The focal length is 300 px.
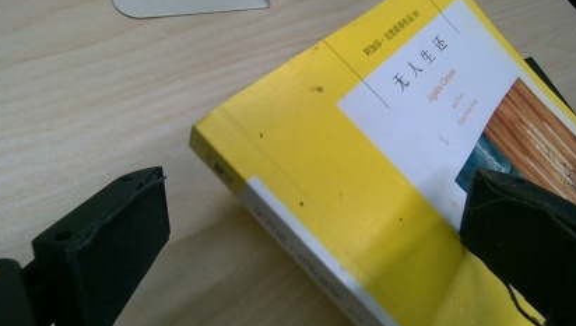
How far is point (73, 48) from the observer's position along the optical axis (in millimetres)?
132

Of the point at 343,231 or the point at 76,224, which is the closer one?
the point at 76,224

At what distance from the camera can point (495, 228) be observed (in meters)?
0.072

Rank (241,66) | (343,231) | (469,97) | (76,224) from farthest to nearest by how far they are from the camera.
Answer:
1. (241,66)
2. (469,97)
3. (343,231)
4. (76,224)

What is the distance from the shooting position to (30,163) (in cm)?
10.9

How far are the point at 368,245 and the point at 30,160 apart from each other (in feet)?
0.399

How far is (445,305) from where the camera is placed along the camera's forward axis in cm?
8.8

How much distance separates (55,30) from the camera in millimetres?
132

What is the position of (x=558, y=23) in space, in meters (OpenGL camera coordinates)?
(0.309, 0.160, -0.346)

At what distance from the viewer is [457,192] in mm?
104

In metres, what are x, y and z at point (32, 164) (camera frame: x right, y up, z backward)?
(-0.093, -0.001, -0.109)

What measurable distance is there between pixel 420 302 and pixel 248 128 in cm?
6.8

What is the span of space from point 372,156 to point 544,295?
51mm

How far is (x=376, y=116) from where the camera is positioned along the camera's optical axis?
0.328ft

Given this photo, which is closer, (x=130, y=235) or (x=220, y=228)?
(x=130, y=235)

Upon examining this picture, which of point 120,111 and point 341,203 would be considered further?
point 120,111

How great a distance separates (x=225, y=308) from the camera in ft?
0.372

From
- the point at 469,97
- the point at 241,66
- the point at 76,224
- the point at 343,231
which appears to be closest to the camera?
the point at 76,224

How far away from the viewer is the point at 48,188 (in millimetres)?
108

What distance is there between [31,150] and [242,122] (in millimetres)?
88

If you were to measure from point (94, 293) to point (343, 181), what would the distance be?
65mm

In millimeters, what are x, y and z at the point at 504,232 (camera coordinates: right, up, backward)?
(50, -16, -70)

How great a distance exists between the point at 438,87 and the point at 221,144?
0.088m
